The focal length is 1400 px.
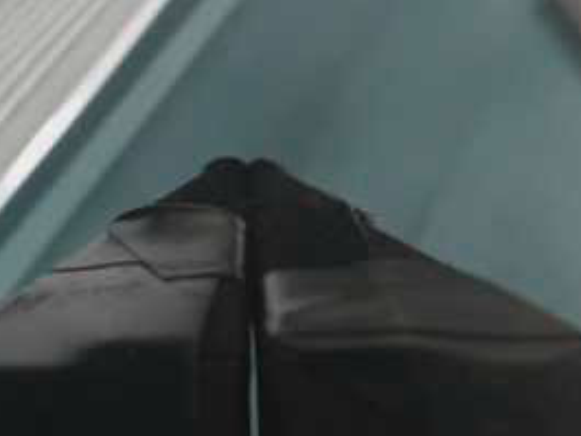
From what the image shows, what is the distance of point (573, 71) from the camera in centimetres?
80.0

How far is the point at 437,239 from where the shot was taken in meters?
0.667

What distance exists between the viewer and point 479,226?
2.277 feet

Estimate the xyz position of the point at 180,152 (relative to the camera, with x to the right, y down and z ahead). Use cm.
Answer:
(-4.4, -2.7, 56.5)

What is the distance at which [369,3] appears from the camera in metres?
0.679

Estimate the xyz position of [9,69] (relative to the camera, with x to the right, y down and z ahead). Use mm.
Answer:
(-86, -46, 424)

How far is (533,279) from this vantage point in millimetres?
715

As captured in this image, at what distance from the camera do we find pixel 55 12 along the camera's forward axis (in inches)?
17.70

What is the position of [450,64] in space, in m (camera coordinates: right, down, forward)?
(0.082, -0.079, 0.713)

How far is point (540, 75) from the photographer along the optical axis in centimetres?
77.2

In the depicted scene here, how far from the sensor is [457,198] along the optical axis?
2.252 feet

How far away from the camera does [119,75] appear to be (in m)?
0.554
